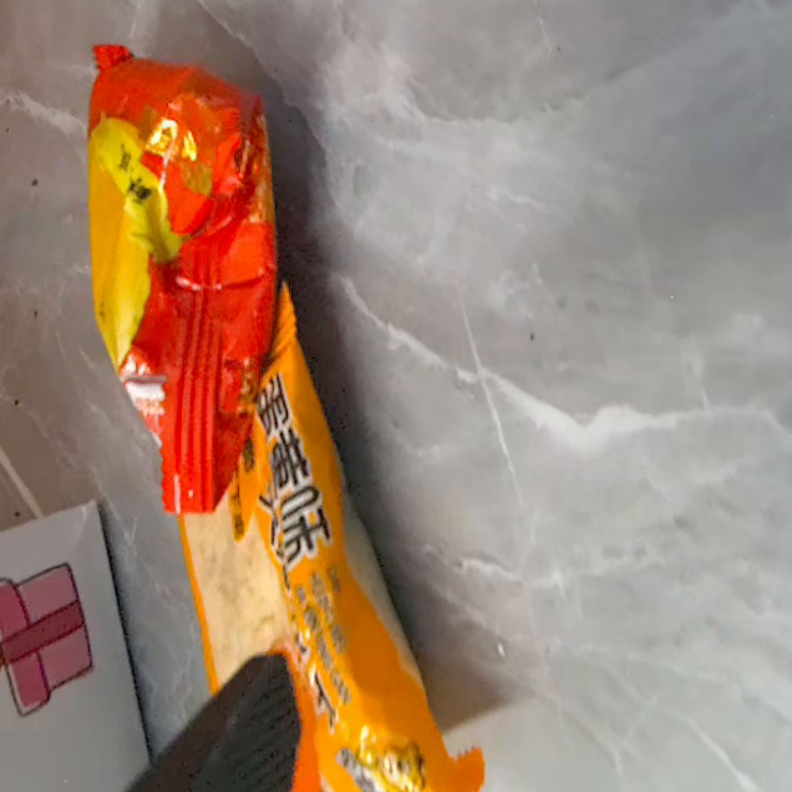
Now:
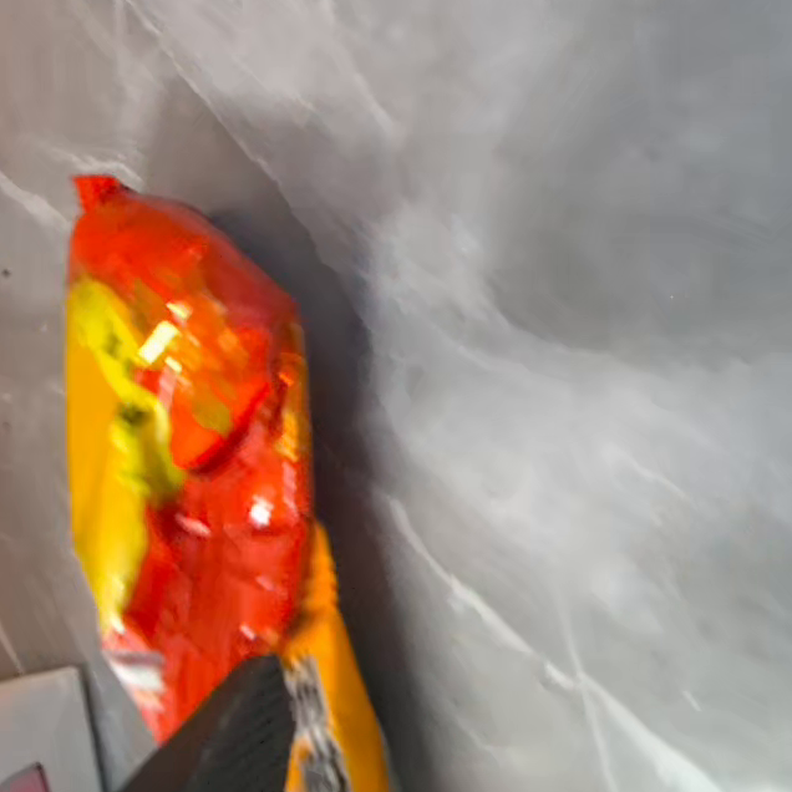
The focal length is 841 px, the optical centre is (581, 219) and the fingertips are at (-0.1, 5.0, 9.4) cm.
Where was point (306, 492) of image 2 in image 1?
[273, 256]
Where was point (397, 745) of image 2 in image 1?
[352, 475]
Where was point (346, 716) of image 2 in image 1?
[306, 419]
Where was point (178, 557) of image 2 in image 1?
[176, 304]
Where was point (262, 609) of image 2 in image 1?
[241, 343]
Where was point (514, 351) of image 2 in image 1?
[427, 135]
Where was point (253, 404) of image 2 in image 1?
[232, 171]
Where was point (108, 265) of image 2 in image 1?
[121, 103]
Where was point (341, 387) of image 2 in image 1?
[303, 198]
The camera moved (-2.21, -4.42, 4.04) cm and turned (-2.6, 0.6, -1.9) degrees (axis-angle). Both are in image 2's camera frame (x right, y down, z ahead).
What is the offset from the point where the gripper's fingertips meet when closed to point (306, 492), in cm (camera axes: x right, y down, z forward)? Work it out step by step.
Match in image 1: (273, 256)
Lens distortion: small
Corrected for the turn = (273, 256) rotated by (2.6, -0.6, 1.9) degrees = (263, 207)
Disparity in y = 207 - 492 = -285 px
Pixels from centre = 207 - 219 = -12 px
Depth = (focal length * move down - pixels from centre * move ahead) / disparity = (841 * (-4.42) - (-12) * 4.04) / (-285) = (-3717.22 - (-48.48)) / (-285) = -3668.74 / (-285) = 12.9 cm
Right of the camera: about -4.2 cm
Down from the camera: about 3.9 cm
Offset = (right, down, depth) - fingertips = (-4.2, 3.9, 12.9) - (-0.1, 5.0, 9.4) = (-4.1, -1.1, 3.5) cm
Between the fingers? no
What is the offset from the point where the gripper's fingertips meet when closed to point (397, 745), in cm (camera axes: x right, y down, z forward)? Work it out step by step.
Match in image 1: (352, 475)
Lens distortion: small
Corrected for the turn = (352, 475) rotated by (2.6, -0.6, 1.9) degrees = (338, 427)
Disparity in y = 427 - 745 = -318 px
Pixels from centre = 427 - 219 = 208 px
Depth = (focal length * move down - pixels from centre * move ahead) / disparity = (841 * (-4.42) - 208 * 4.04) / (-318) = (-3717.22 - 840.32) / (-318) = -4557.54 / (-318) = 14.3 cm
Right of the camera: about -3.1 cm
Down from the camera: about 8.4 cm
Offset = (right, down, depth) - fingertips = (-3.1, 8.4, 14.3) - (-0.1, 5.0, 9.4) = (-3.0, 3.4, 4.9) cm
Between the fingers? no
